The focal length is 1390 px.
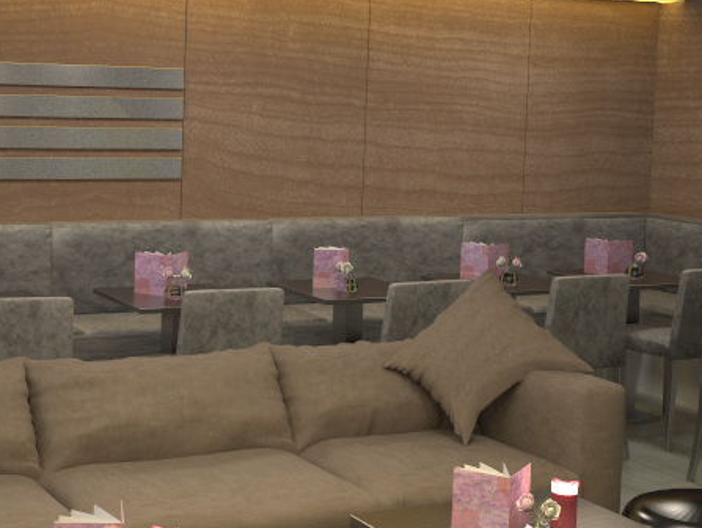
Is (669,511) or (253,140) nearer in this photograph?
(669,511)

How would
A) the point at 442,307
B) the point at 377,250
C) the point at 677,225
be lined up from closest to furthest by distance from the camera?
the point at 442,307 → the point at 377,250 → the point at 677,225

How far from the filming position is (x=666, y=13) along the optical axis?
297 inches

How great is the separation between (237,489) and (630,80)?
14.7 feet

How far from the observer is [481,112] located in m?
7.08

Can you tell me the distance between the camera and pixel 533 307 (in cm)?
670

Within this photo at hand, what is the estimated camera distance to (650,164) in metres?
7.69

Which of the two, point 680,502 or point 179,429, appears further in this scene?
point 179,429

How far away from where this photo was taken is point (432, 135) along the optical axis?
6.95 meters

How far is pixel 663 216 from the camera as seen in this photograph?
742 centimetres

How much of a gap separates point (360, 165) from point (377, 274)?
0.54m

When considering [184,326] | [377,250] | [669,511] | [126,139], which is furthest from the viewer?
[377,250]

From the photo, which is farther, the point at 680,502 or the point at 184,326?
the point at 184,326

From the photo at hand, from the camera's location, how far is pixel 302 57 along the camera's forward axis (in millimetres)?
6521

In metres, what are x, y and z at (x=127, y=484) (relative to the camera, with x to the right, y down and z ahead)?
(-0.60, 0.59, 3.74)

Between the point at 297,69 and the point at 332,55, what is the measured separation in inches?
7.8

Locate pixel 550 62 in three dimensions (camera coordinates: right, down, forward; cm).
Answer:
(103, -105, 726)

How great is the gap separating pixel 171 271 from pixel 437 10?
7.74 ft

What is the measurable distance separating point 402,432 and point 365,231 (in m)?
2.30

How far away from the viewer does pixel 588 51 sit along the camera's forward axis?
24.2 feet

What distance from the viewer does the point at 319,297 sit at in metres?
5.44

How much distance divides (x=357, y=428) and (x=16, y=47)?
8.27 feet

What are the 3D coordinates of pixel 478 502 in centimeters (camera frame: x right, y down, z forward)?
(30, 57, 342)
